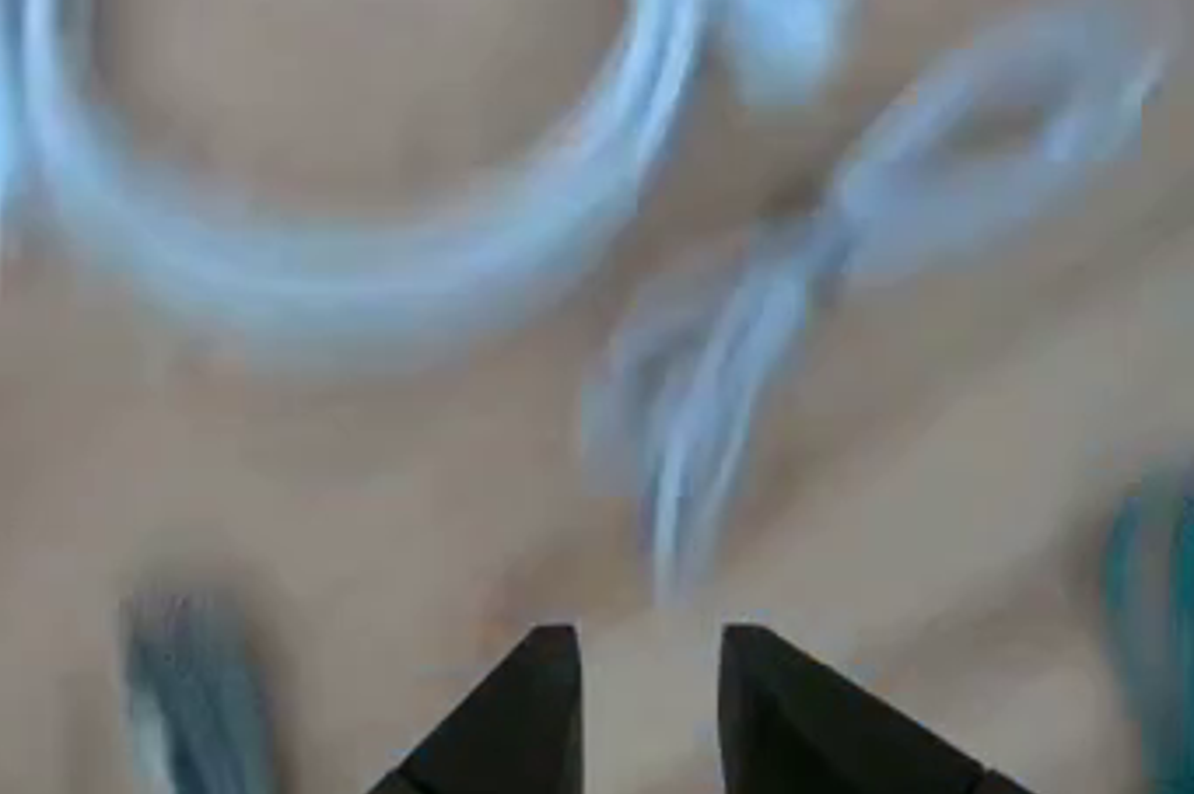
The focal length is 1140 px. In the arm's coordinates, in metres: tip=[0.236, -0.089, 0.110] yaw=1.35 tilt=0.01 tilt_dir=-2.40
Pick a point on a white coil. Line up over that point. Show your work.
White coil: at (334, 159)
Spot straight below the gripper: (592, 361)
Offset right in the image ~ -0.048 m
Offset up in the image ~ 0.037 m
Image right, in the arm's axes = (cos(yaw), sin(yaw)) = (cos(1.35), sin(1.35)) = (0.219, 0.976)
Image up, in the arm's axes = (-sin(yaw), cos(yaw)) = (-0.976, 0.219)
Move = offset right * image right + offset up * image up = -0.048 * (0.219, 0.976) + 0.037 * (-0.976, 0.219) = (-0.047, -0.039) m
Target = tip + move = (0.236, -0.089) + (-0.047, -0.039) = (0.189, -0.128) m
Distance to move = sqrt((-0.047)**2 + (-0.039)**2) = 0.061 m
Lined up to begin with (within 0.02 m)? 0.061 >= 0.02, so no
